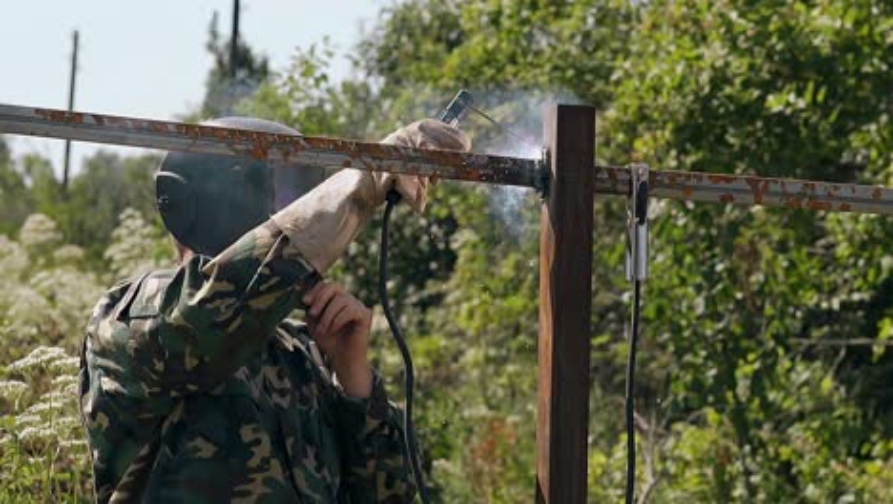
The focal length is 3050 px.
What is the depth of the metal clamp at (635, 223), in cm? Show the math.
Edges: (640, 163), (636, 281)
True span: about 20.3 cm
Span in the image = sqrt((640 - 636)^2 + (281 - 163)^2) = 118 px
Depth = focal length * true span / span in the image = 3050 * 20.3 / 118 = 524.7 cm
